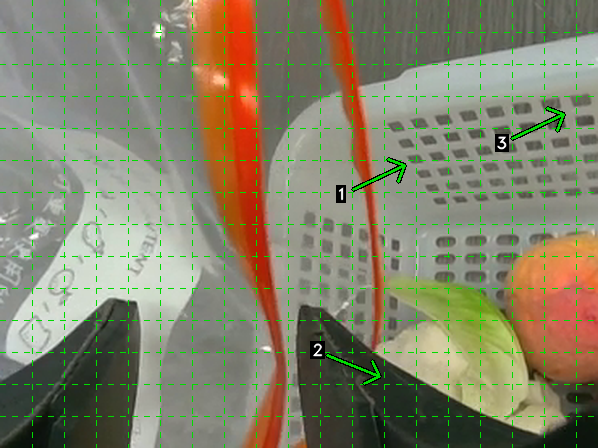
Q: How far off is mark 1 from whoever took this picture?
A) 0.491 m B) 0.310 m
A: B)
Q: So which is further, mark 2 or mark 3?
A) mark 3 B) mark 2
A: A)
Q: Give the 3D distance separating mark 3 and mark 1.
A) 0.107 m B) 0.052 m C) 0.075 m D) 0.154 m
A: C)
